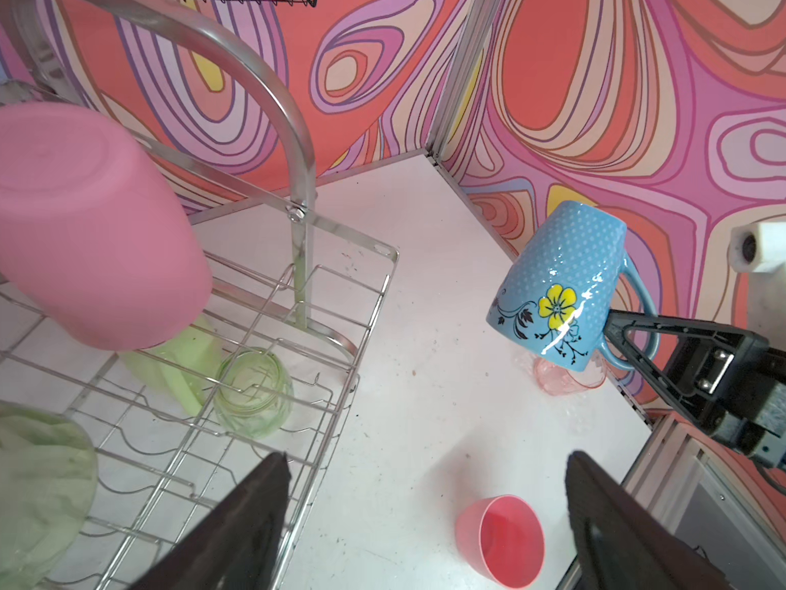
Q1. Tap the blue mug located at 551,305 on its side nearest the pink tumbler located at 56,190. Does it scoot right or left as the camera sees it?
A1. Right.

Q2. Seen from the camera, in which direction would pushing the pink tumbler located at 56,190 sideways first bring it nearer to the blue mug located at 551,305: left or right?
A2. Right.

